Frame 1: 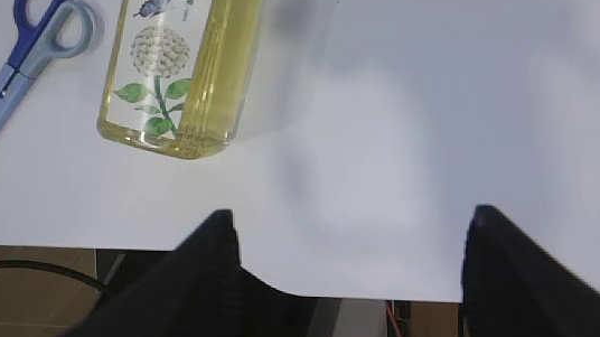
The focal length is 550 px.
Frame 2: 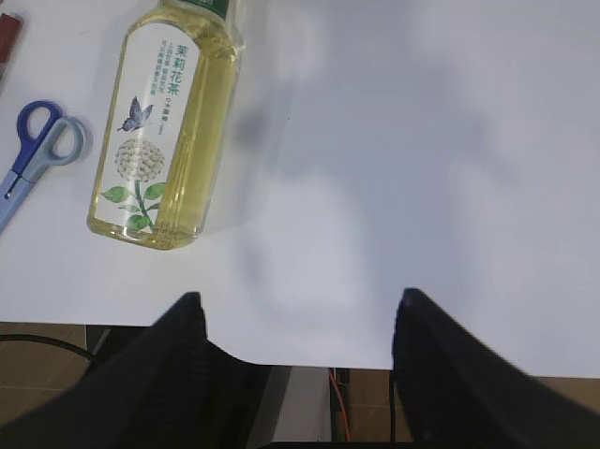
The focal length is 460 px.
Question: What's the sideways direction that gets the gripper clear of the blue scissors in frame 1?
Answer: Right.

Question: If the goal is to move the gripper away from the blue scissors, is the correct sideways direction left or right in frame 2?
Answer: Right.

